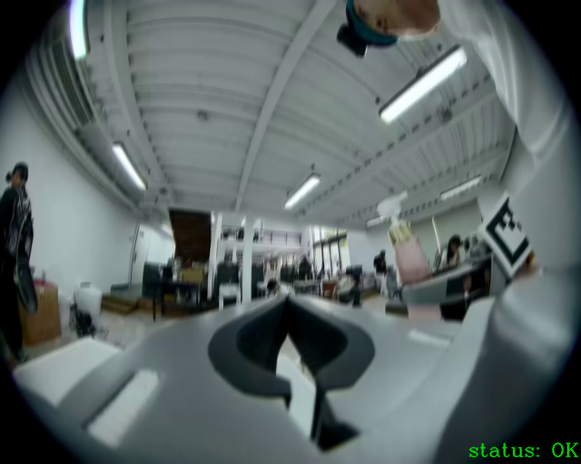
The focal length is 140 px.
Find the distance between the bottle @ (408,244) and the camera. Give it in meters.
approx. 0.15 meters
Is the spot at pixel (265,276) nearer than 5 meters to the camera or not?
yes
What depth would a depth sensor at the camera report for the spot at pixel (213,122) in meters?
approx. 1.33 meters
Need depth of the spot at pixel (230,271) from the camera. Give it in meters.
approx. 3.25 meters
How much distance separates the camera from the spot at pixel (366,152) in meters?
approx. 1.86 meters
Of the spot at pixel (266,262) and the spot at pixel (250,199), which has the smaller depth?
the spot at pixel (250,199)
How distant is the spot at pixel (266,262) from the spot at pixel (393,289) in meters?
approx. 5.29 meters
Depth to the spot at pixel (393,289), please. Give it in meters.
approx. 4.23 meters
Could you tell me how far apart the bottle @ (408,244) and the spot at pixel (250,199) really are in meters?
approx. 3.44 meters
